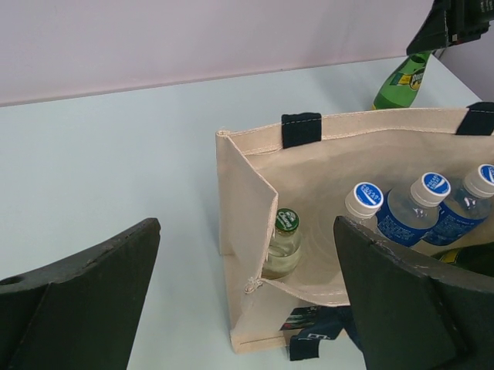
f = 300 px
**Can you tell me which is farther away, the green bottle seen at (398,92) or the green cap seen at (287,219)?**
The green bottle

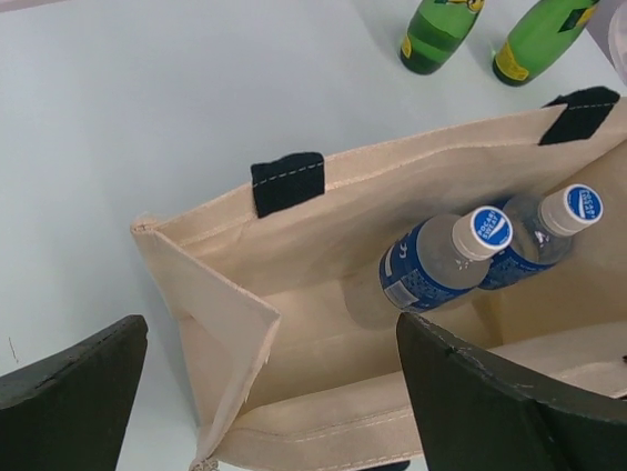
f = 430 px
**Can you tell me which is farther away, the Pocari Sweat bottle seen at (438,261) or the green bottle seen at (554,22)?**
The green bottle

